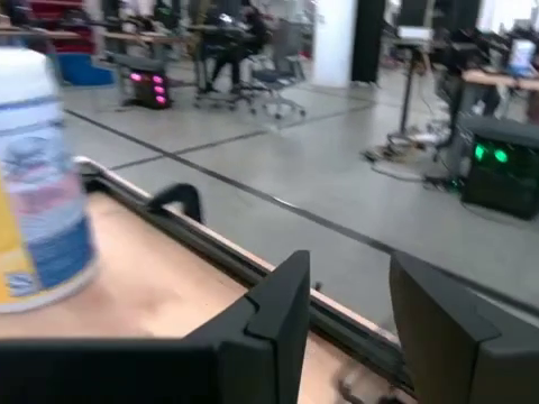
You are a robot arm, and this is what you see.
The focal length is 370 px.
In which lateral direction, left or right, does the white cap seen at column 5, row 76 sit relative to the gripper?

Left.

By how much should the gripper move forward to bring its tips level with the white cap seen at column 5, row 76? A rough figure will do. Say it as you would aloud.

Eighteen centimetres.

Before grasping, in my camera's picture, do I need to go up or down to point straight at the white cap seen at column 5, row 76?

Up.

